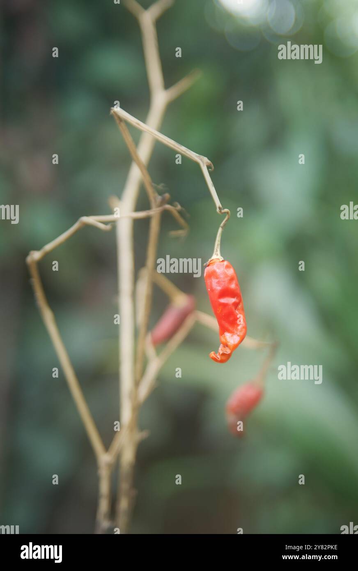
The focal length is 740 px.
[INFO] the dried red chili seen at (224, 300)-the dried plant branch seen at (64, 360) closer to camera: dried red chili
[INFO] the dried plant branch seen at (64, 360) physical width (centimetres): 0.4
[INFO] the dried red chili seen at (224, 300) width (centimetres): 1.1
